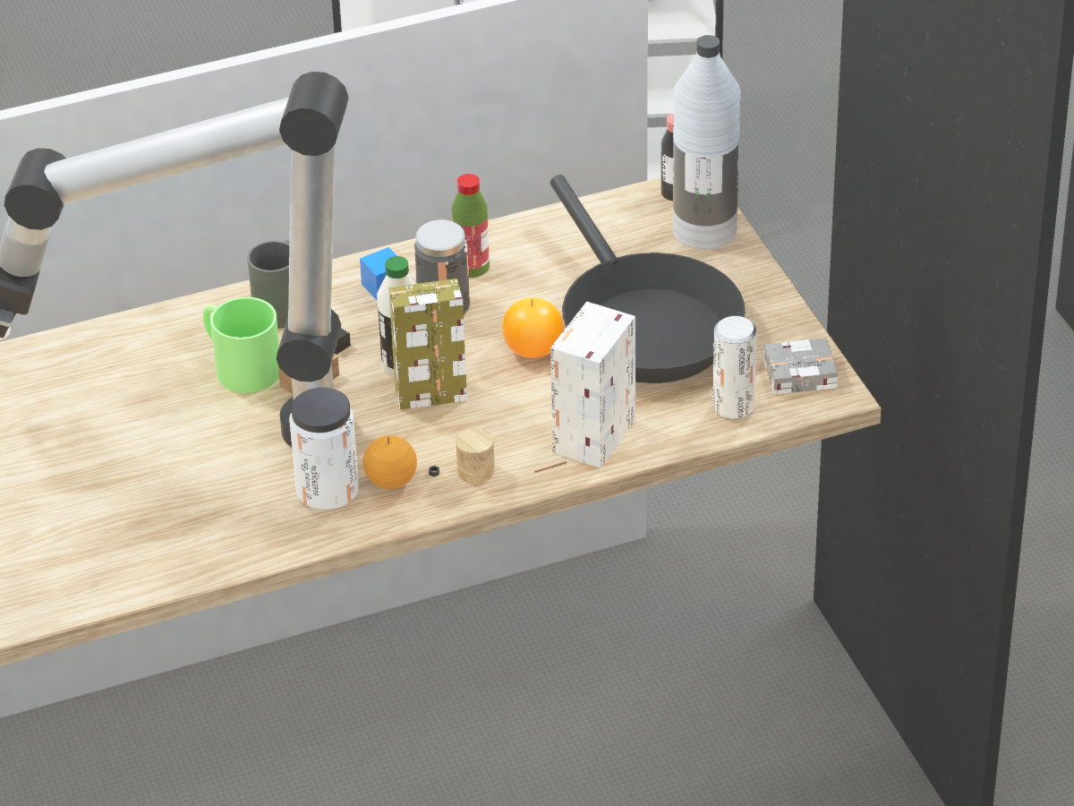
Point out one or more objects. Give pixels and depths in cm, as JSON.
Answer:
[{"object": "bottle", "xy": [706, 150], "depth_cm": 430.0}, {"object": "pan", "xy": [657, 299], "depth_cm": 432.4}]

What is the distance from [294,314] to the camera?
3.990m

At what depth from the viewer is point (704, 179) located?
4.332m

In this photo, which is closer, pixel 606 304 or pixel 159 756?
pixel 606 304

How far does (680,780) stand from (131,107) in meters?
1.344

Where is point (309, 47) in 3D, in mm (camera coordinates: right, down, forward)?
(-316, -493, 4494)

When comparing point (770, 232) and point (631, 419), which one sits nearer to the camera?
point (631, 419)

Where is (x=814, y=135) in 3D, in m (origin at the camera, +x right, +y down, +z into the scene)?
(0.530, -0.509, 6.179)

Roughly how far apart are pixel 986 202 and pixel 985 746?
89.9 cm

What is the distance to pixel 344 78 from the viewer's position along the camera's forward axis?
178.95 inches

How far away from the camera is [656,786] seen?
493.2 cm

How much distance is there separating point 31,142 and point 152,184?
197 millimetres

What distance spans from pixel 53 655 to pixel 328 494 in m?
1.166

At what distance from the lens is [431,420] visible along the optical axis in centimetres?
415.4

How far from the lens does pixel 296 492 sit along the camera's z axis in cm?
404.3

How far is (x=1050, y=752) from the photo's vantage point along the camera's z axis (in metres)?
4.969

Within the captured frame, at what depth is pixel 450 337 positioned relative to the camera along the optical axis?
4.107 metres

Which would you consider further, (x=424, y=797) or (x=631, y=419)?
(x=424, y=797)
